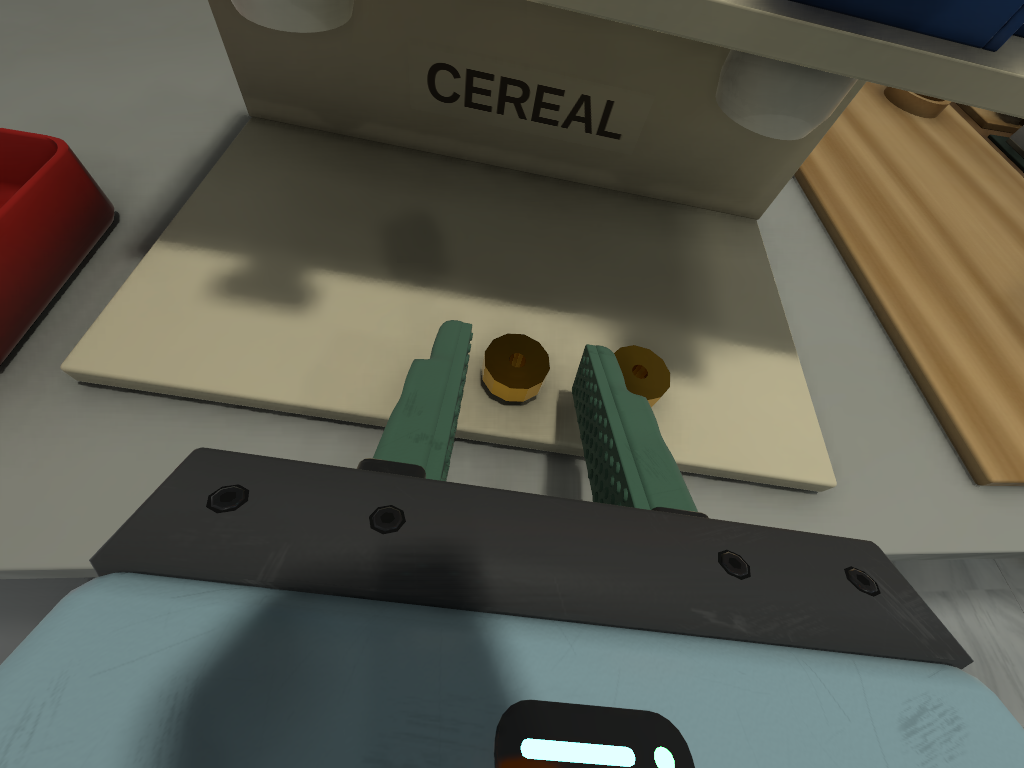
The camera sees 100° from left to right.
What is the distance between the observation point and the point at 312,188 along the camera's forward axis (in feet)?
0.70

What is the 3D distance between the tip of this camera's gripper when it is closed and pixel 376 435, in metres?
0.07

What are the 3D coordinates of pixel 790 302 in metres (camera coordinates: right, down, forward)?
(0.160, -0.047, 0.245)

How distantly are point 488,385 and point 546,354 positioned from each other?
26mm

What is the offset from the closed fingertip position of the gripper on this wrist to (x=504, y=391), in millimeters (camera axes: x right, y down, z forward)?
(-7, 12, 9)

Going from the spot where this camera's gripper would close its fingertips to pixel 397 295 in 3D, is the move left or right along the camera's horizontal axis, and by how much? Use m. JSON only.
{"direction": "left", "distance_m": 0.055}

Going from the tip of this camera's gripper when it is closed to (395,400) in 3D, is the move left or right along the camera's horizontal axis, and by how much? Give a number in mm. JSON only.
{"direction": "left", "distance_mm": 49}

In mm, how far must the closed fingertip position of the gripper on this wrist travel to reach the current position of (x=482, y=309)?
50

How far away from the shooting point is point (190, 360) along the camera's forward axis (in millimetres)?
159

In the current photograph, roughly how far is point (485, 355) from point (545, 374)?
24mm

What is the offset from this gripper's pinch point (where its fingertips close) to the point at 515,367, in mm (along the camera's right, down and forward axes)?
(-3, 3, 11)

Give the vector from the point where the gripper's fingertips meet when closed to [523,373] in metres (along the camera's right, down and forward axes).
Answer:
(0.000, 0.005, 0.010)

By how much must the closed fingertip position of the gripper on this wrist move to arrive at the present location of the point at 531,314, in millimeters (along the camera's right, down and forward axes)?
(5, -22, 43)

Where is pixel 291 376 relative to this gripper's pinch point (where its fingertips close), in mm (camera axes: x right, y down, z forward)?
(-88, 6, 10)

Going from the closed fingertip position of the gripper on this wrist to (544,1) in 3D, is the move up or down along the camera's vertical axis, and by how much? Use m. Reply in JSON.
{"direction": "up", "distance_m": 0.079}

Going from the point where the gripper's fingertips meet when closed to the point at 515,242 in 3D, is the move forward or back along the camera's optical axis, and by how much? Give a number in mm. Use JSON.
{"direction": "forward", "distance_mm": 66}

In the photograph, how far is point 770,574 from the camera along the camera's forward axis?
0.06m

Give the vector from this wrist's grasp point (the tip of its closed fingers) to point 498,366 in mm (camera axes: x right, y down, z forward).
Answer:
(-9, 3, 10)

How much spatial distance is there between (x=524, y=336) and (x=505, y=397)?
0.03 metres

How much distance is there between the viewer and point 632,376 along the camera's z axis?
16.9cm
